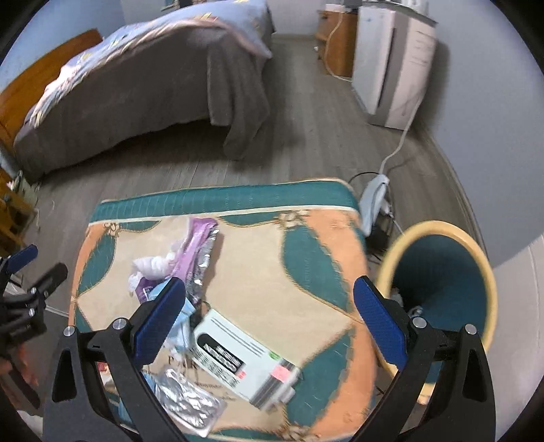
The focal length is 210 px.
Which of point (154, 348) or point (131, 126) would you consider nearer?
point (154, 348)

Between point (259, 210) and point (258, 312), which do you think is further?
point (259, 210)

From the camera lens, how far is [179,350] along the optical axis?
0.205 metres

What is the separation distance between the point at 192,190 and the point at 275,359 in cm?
28.6

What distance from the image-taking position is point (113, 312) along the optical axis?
0.244 metres

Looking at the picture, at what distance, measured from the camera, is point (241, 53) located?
48.2 centimetres

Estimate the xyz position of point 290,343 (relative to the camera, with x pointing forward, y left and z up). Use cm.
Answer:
(21.7, -2.5, -14.3)

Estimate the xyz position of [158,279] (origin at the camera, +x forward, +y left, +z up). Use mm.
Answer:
(247, 150, -76)

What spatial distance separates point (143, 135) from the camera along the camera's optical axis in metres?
0.880

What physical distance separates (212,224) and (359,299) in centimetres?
22.7

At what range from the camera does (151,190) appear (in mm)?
678

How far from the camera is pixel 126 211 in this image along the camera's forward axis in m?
0.327

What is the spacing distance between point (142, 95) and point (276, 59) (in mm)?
1359

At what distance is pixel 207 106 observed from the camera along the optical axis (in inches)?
22.41

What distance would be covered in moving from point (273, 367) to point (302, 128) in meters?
0.828

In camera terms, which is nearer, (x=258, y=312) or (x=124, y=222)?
(x=258, y=312)

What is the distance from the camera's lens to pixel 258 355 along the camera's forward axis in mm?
198

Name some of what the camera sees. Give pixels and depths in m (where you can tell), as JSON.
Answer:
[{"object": "patterned rug", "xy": [272, 258], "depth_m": 0.275}, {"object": "purple wrapper", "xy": [197, 252], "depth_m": 0.262}, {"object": "silver foil pack", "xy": [187, 401]}, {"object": "white appliance", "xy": [391, 65], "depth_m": 0.534}, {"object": "grey cover", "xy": [136, 88], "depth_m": 0.507}, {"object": "white box", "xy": [245, 360], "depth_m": 0.196}]
